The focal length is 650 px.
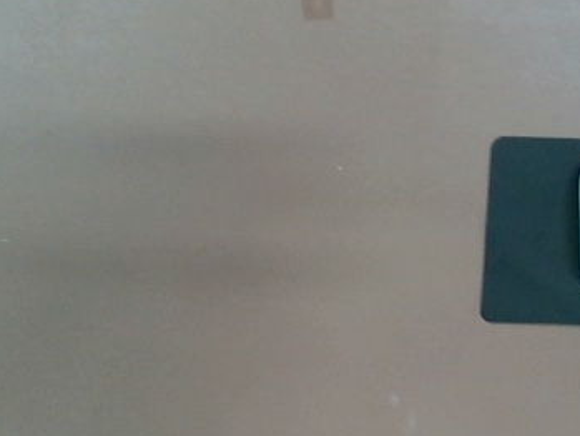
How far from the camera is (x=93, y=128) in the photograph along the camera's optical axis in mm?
563

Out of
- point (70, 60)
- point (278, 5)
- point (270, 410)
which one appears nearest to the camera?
point (278, 5)

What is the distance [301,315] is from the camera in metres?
0.576

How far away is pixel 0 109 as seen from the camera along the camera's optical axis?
22.55 inches

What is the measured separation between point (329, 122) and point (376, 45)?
0.071 m

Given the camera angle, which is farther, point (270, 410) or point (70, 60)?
point (270, 410)

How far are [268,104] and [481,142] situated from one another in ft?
0.577

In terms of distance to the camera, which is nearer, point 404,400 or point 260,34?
point 260,34

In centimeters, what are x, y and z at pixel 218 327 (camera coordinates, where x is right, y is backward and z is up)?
(-6.3, -59.2, -9.9)

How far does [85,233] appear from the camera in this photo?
0.590 meters

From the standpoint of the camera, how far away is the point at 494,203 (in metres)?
0.522

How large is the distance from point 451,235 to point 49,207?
0.349 metres

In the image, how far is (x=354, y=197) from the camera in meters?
0.540

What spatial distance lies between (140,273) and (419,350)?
0.846ft

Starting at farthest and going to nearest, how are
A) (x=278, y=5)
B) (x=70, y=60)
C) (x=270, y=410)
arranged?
(x=270, y=410)
(x=70, y=60)
(x=278, y=5)

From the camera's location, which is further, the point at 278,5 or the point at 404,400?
the point at 404,400

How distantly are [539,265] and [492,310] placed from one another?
2.22 inches

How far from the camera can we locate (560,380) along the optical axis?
0.552 metres

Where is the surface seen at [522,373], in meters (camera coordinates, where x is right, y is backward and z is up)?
(0.209, -0.556, -0.140)

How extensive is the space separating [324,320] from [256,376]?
0.087m

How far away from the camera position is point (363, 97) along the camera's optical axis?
1.699 feet

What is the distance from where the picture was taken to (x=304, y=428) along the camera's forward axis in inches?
23.81

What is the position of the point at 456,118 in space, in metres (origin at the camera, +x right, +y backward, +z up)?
(0.134, -0.510, 0.080)
